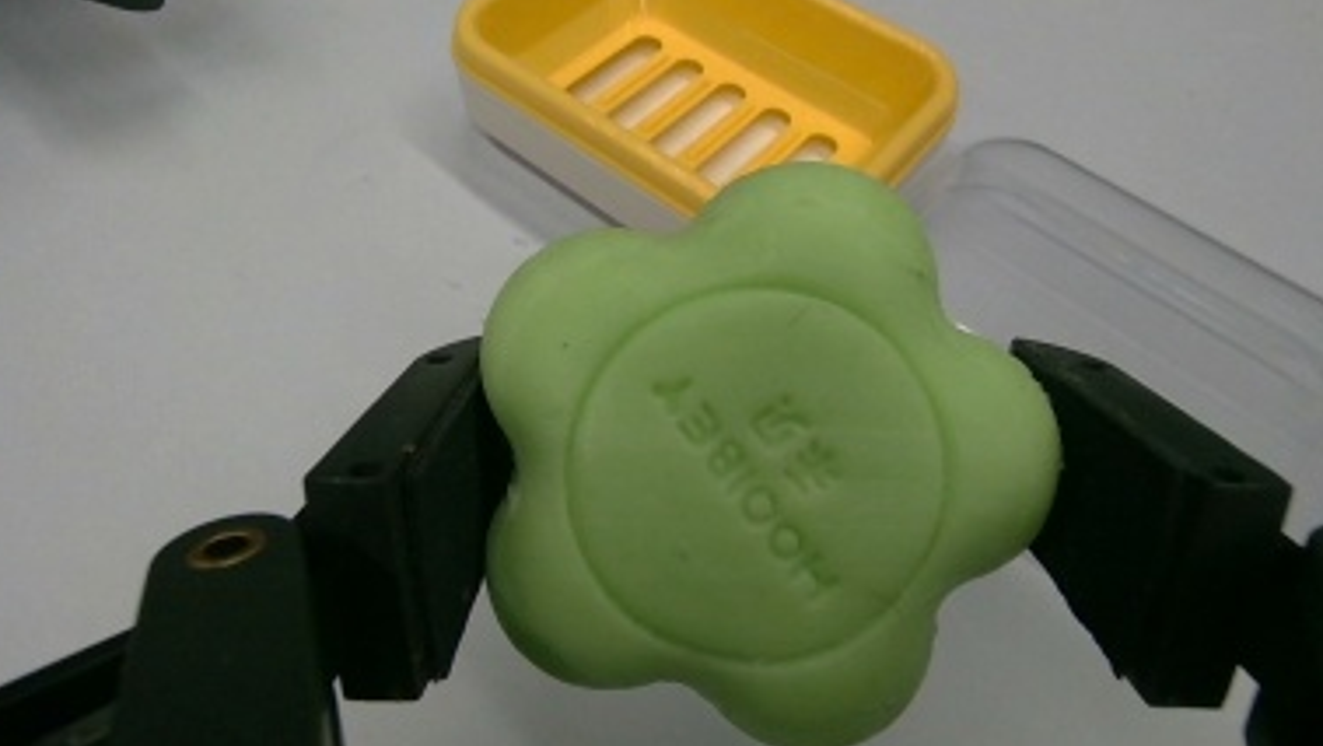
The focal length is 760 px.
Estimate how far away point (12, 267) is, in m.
0.204
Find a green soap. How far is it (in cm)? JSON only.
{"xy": [785, 443], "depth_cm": 7.1}
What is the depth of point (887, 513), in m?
0.071
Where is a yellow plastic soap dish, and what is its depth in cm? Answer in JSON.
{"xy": [670, 71], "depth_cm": 24.8}
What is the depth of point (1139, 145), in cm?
25.4
